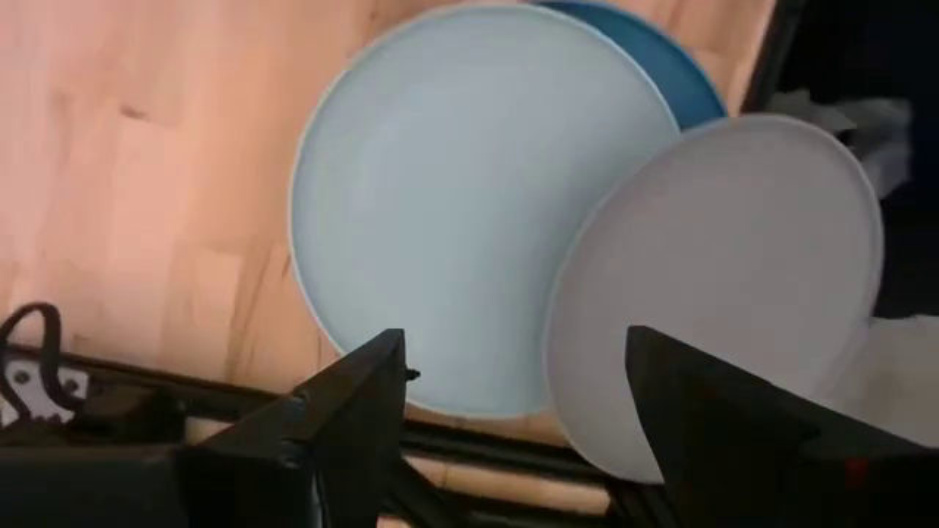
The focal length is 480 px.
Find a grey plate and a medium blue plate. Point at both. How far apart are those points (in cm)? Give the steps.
Grey plate: pixel (725, 279), depth ≈ 34.5 cm
Medium blue plate: pixel (668, 57), depth ≈ 31.4 cm
Offset across the image ≈ 15.8 cm
Depth offset = 34.5 − 31.4 = 3.1 cm
Straight-line distance = √(offset across the image² + depth offset²) = √(15.8² + 3.1²) = 16.1 cm
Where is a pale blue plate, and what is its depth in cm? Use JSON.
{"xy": [470, 207], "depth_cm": 33.1}
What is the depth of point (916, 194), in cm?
35.4
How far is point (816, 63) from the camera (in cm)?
32.9
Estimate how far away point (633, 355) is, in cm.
10.3
